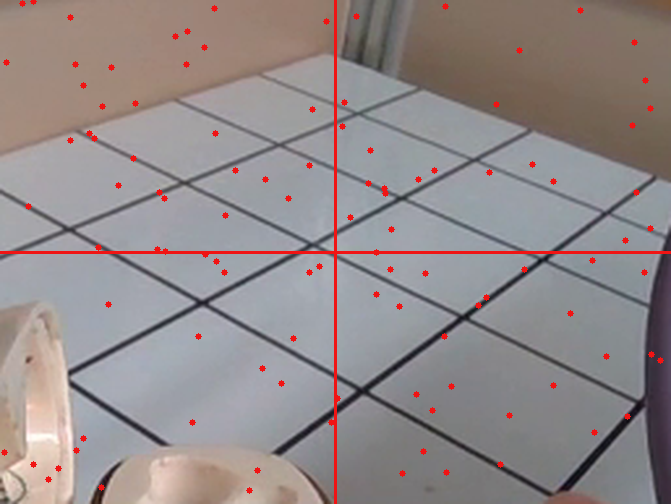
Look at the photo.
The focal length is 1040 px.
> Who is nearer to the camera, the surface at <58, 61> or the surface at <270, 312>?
the surface at <270, 312>
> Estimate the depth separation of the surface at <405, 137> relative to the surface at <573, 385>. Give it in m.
0.256m
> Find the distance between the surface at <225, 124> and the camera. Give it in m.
0.751m
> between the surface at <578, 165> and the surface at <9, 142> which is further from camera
the surface at <578, 165>
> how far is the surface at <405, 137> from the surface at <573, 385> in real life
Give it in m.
0.304m
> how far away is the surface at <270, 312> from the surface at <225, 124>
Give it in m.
0.248m
